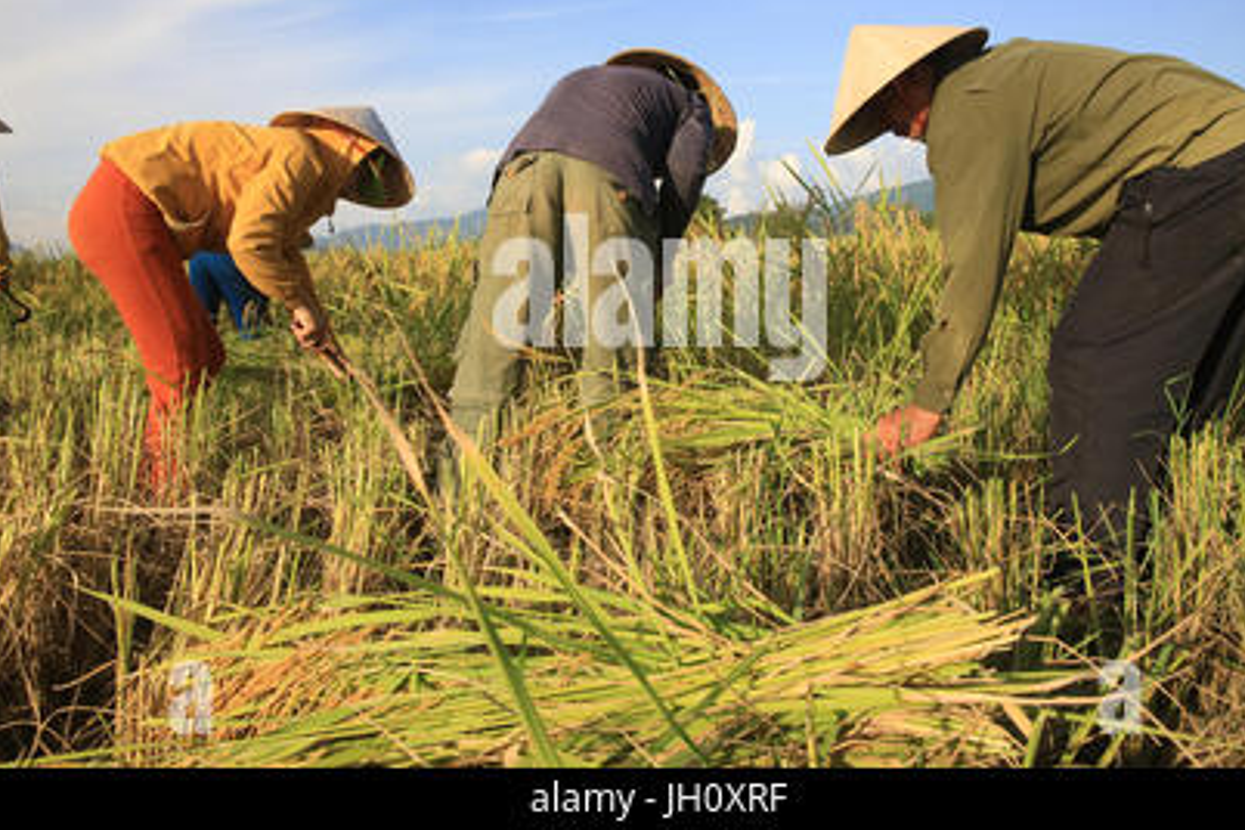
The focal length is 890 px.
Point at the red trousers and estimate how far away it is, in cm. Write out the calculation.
Pixel: (147, 298)
Edge pixels: (103, 162), (168, 475)
Span in the image = sqrt((168 - 103)^2 + (475 - 162)^2) = 320 px
True span: about 71.8 cm
Distance from the camera = focal length * true span / span in the image = 890 * 71.8 / 320 = 199.7 cm
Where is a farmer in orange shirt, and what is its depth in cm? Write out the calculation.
Pixel: (230, 218)
Edge pixels: (125, 320), (370, 109)
Span in the image = sqrt((370 - 125)^2 + (320 - 109)^2) = 323 px
True span: about 73.6 cm
Distance from the camera = focal length * true span / span in the image = 890 * 73.6 / 323 = 202.8 cm
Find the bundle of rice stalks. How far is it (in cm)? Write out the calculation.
Pixel: (599, 689)
Edge pixels: (134, 689), (1082, 679)
Span in the image = sqrt((1082 - 134)^2 + (689 - 679)^2) = 948 px
True span: about 108.0 cm
Distance from the camera = focal length * true span / span in the image = 890 * 108.0 / 948 = 101.4 cm
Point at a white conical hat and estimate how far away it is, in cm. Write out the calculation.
Pixel: (884, 69)
Edge pixels: (825, 144), (961, 26)
Span in the image = sqrt((961 - 825)^2 + (144 - 26)^2) = 180 px
True span: about 35.2 cm
Distance from the camera = focal length * true span / span in the image = 890 * 35.2 / 180 = 174.0 cm
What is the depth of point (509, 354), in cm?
206.8
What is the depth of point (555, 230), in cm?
208.0
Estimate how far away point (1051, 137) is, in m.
1.657
